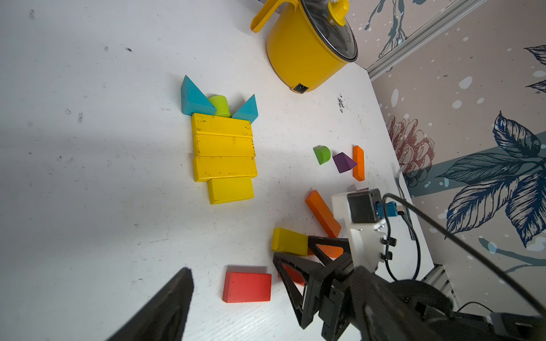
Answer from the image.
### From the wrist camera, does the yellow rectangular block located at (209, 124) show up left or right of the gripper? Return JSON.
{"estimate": "left"}

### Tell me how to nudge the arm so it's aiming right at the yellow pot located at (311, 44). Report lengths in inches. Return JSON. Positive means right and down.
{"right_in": 2.8, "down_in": -4.6}

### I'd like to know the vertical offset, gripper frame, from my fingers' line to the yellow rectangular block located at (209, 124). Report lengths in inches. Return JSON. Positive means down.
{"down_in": -0.6}

